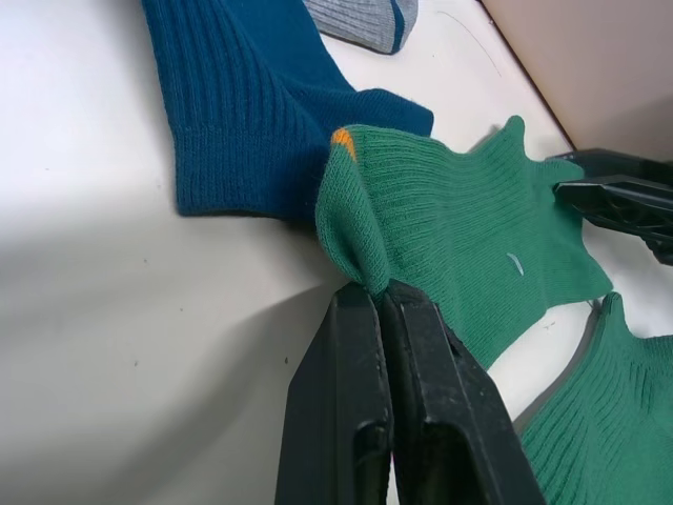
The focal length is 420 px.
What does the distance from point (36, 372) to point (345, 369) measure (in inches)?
2.39

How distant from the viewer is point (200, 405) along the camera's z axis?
8.9 cm

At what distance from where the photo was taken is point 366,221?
0.289ft

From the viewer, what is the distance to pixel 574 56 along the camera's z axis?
0.911 feet

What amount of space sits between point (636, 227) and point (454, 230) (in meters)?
0.143

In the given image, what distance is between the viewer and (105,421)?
3.16 inches

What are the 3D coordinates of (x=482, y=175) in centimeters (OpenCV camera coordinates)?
(5.9, -3.1, 16.8)

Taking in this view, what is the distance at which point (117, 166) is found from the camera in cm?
9.9

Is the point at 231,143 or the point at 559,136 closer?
the point at 231,143

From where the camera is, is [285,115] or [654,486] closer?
[285,115]

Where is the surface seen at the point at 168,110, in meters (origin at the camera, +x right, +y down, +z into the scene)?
(-0.041, -0.034, 0.100)

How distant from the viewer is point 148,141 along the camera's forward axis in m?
0.104

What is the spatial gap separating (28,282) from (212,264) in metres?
0.038

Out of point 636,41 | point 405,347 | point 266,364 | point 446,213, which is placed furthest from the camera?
point 636,41

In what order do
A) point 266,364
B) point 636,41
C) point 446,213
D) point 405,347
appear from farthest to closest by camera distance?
1. point 636,41
2. point 446,213
3. point 266,364
4. point 405,347

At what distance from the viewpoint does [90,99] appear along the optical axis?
99 millimetres

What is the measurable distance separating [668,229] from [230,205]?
0.224 m

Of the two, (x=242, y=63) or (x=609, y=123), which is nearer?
(x=242, y=63)

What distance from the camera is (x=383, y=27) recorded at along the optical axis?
7.02 inches

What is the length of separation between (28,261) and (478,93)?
23.6cm

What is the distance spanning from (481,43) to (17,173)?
0.944ft

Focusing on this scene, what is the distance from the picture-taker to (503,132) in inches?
7.69

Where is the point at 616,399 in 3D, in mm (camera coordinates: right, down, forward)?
(121, 64, 176)
